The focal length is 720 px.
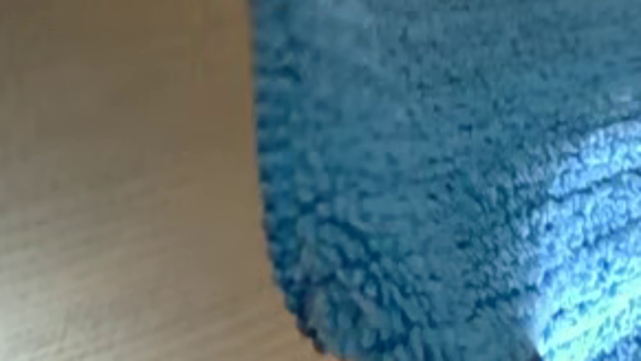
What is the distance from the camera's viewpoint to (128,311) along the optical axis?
235 millimetres

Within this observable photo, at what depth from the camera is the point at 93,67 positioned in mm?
208

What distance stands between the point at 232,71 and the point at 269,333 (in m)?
0.10

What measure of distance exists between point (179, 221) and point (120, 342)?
0.04 m

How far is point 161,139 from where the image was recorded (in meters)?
0.22

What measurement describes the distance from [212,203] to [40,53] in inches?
2.66

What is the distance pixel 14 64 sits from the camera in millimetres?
198

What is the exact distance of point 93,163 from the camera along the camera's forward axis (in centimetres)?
21.6

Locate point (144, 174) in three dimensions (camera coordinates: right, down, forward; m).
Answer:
(-0.050, -0.002, 0.225)

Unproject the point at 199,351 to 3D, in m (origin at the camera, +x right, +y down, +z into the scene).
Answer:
(-0.038, 0.056, 0.253)

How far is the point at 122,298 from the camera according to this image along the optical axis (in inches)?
9.19

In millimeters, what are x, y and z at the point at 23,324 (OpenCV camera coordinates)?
(-79, 39, 220)

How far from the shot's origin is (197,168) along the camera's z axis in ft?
0.76

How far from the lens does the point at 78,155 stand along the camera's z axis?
21.3 centimetres

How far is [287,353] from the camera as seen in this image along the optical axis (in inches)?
10.79

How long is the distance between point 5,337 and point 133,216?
44mm
